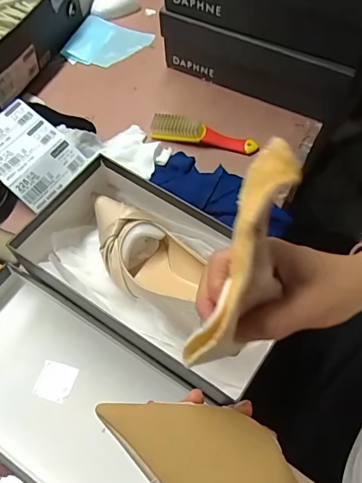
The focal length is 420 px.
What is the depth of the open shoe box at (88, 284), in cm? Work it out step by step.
Opposite edges: (54, 200), (270, 350)
Real size parallel to the image plane ≈ 30.5 cm
Size in the image = sqrt((270 - 54)^2 + (350 - 200)^2) = 263 px
Distance = focal length * real size / size in the image = 420 * 30.5 / 263 = 48.7 cm
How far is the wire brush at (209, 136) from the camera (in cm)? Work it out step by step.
Opposite edges: (150, 125), (258, 144)
Real size parallel to the image plane ≈ 16.1 cm
Size in the image = sqrt((258 - 150)^2 + (144 - 125)^2) = 110 px
Distance = focal length * real size / size in the image = 420 * 16.1 / 110 = 61.5 cm
